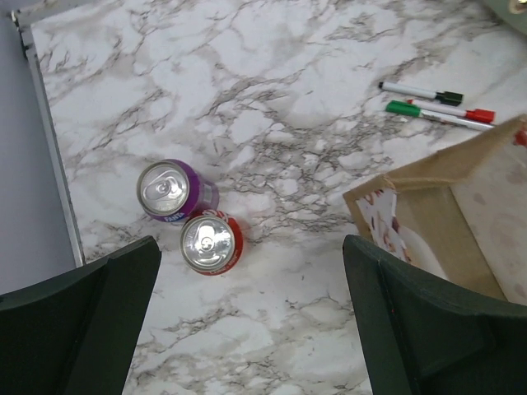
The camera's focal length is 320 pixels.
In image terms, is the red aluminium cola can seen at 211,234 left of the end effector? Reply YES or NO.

YES

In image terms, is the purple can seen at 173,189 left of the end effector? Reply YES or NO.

YES

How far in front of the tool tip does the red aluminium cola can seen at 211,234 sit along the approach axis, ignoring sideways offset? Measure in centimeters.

Close to 9.2 cm.

